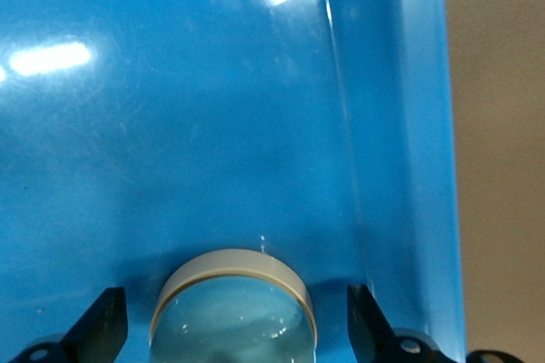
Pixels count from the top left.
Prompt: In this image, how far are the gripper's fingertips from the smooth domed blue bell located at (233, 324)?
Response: Approximately 4.1 cm

